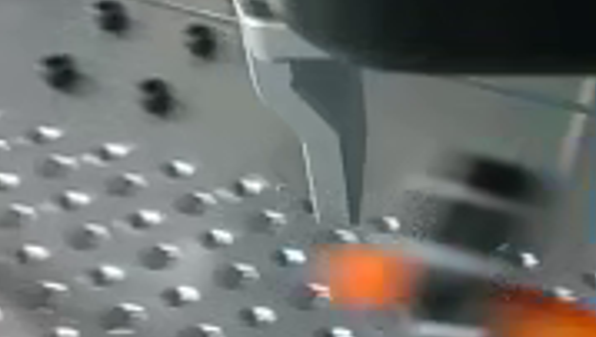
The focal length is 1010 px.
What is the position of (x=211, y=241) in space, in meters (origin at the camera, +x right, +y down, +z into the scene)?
(-0.022, 0.019, 0.273)

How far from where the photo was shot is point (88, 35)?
13.12 inches

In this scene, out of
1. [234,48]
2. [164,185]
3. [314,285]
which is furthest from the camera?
[234,48]

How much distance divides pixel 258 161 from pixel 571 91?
104 millimetres

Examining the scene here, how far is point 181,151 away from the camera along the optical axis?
0.295 meters

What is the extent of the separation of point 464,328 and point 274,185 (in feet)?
0.226

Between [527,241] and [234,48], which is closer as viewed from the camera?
[527,241]

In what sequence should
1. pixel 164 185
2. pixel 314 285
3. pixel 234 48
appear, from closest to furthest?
1. pixel 314 285
2. pixel 164 185
3. pixel 234 48

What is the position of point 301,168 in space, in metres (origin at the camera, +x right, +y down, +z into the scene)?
(0.001, 0.000, 0.291)

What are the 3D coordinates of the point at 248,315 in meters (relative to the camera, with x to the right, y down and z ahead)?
(-0.012, 0.036, 0.254)

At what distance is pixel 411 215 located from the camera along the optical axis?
27.8cm

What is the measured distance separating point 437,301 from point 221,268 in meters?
0.056

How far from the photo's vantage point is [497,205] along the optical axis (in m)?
0.281

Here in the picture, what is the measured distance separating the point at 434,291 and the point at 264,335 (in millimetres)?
44

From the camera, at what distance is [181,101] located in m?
0.311

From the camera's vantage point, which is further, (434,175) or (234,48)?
(234,48)

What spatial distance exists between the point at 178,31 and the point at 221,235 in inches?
3.50

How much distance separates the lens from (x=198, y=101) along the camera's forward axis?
0.311 m

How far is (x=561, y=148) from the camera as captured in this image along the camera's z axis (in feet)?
0.978

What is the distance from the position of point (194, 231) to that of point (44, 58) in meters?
0.086

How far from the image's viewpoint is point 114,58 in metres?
0.325

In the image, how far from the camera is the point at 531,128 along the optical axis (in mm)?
304

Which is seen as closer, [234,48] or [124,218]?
[124,218]
